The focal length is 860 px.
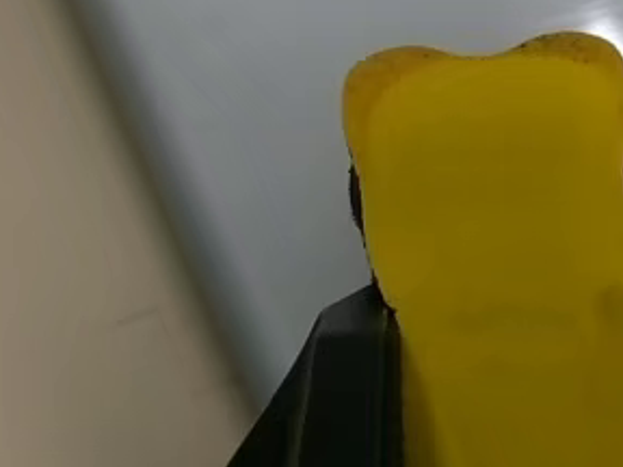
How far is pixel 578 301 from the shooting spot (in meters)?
0.081

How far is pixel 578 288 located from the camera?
3.20 inches

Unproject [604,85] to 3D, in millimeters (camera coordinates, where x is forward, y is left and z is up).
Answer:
(87, -31, 16)

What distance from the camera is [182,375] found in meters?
0.125

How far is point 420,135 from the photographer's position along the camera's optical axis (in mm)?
88

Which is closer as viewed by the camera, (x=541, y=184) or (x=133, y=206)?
(x=541, y=184)

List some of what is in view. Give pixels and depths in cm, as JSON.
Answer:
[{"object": "eraser", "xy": [502, 364], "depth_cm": 8.0}]

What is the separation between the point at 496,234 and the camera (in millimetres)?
84

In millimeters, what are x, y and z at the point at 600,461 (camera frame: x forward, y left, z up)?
(76, -27, -21)

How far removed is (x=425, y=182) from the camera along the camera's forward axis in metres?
0.087

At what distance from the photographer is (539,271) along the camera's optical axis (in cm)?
8.2

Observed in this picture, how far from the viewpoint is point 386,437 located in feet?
0.234

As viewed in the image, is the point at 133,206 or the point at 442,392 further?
the point at 133,206

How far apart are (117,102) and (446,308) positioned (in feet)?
0.268

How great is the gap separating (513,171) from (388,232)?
0.014 meters

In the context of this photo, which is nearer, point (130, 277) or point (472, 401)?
point (472, 401)
